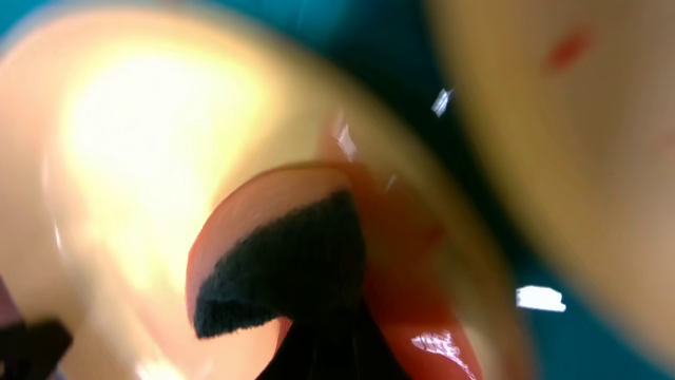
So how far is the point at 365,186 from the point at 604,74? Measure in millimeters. 52
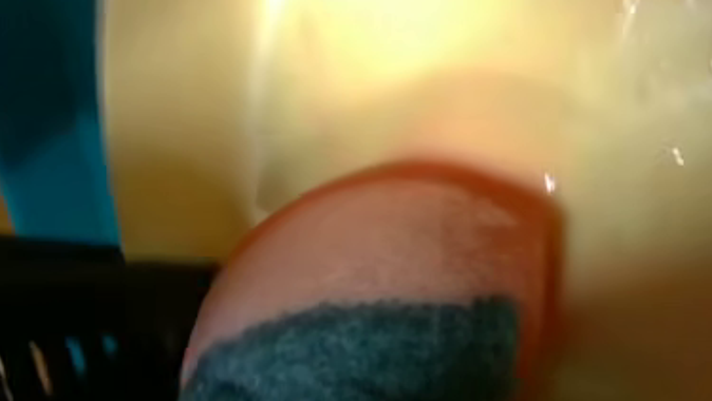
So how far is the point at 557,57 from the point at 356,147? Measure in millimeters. 33
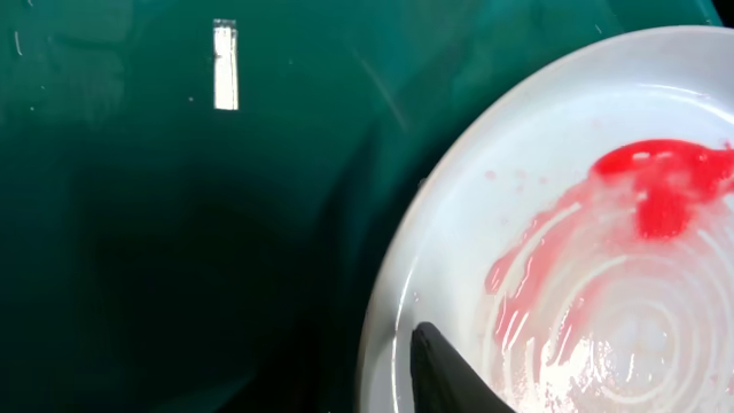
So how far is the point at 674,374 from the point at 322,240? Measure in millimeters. 134
